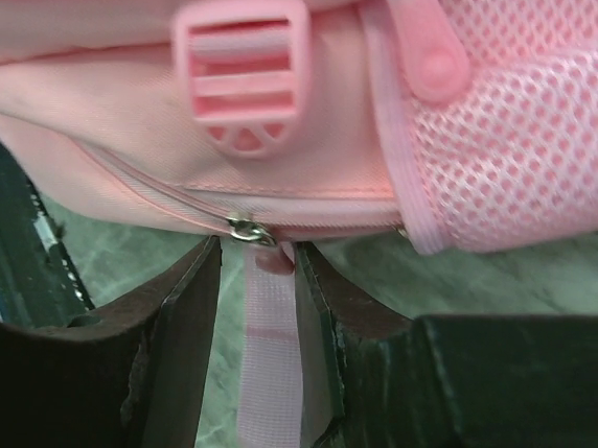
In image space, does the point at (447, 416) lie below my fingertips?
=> yes
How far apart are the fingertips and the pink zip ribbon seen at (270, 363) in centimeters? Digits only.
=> 5.5
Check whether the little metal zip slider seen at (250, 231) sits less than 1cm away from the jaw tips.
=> no
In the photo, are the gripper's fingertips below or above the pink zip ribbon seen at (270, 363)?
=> above
